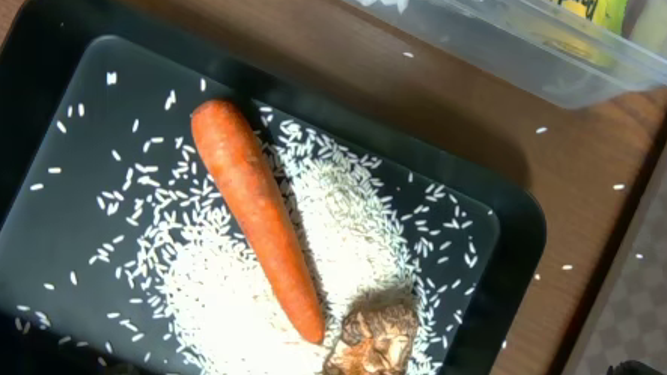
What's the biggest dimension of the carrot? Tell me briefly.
Somewhere around 12.6 centimeters.

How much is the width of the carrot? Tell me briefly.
Approximately 2.3 centimeters.

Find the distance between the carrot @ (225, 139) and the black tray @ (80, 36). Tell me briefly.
approx 9.9 centimeters

